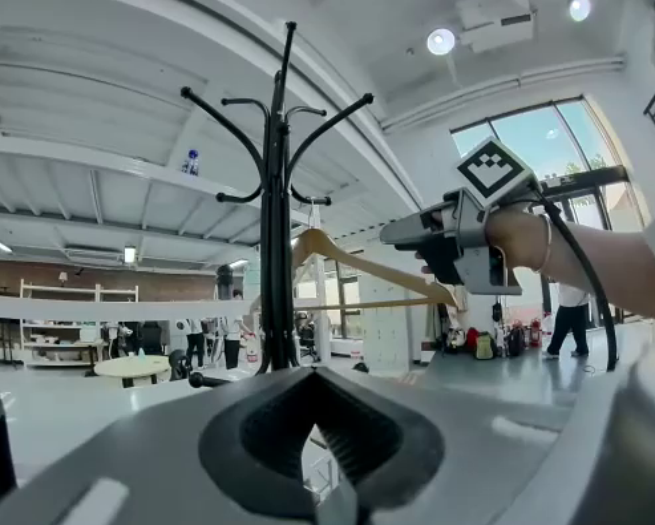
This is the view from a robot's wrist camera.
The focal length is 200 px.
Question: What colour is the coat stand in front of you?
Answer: The coat stand is black.

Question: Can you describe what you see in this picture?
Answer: In a bright, open indoor space, a person's hand holds a gripper device with a black-and-white marker next to a wooden hanger by a stand with curved arms, with people and shelves in the background.

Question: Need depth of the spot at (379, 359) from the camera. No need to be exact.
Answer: 3.54 m

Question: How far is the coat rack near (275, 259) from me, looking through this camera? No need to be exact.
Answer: 0.31 m

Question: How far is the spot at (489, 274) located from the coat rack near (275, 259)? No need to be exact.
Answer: 0.28 m

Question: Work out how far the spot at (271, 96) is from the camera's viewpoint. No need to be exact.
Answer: 0.97 m

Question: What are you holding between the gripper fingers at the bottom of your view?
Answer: Nothing that I can see.

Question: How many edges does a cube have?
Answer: Twelve edges.

